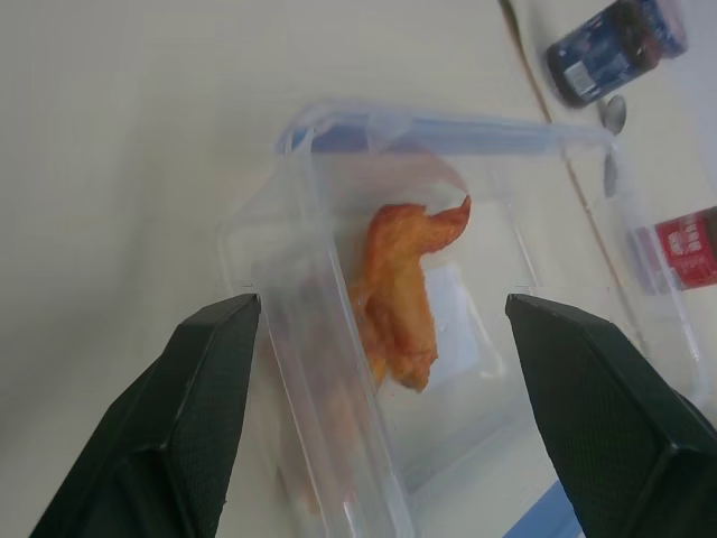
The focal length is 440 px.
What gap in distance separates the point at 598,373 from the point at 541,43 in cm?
30.4

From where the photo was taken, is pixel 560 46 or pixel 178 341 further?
pixel 560 46

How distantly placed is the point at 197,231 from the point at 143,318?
3.0 centimetres

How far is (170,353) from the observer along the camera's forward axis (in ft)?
0.23

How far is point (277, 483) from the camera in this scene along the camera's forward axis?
4.83 inches

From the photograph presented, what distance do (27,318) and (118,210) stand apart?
3.5 centimetres

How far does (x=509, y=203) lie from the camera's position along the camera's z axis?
232mm

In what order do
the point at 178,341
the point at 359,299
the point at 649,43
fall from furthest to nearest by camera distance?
the point at 649,43 → the point at 359,299 → the point at 178,341

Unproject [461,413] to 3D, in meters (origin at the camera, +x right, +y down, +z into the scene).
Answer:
(0.041, 0.057, 0.176)

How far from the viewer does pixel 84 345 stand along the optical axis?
0.11 meters

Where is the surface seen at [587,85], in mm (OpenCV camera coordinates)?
(162, -131, 309)

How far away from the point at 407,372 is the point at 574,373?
0.08 m

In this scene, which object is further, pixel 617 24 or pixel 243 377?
pixel 617 24

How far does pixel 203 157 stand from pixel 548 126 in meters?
0.22

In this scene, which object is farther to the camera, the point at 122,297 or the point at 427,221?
the point at 427,221

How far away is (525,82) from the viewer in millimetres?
276

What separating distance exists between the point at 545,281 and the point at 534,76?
0.471 ft

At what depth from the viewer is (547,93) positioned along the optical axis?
289 millimetres

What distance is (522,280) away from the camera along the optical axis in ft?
0.73

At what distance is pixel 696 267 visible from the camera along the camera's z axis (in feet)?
1.07

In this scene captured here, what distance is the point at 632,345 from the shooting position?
0.07 meters

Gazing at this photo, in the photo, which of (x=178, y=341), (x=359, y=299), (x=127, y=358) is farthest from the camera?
(x=359, y=299)

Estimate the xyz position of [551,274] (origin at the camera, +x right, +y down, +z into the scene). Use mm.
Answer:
(104, 2, 238)
